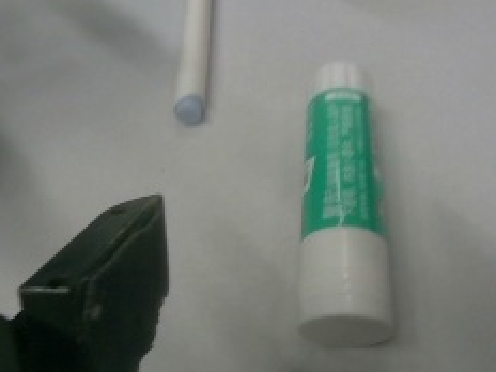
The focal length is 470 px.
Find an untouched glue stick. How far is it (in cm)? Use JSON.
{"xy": [345, 272], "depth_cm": 12.1}
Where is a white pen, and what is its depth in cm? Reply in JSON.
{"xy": [197, 33], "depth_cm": 21.3}
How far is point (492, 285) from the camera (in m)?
0.140
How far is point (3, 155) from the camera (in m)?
0.196
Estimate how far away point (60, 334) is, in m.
0.064
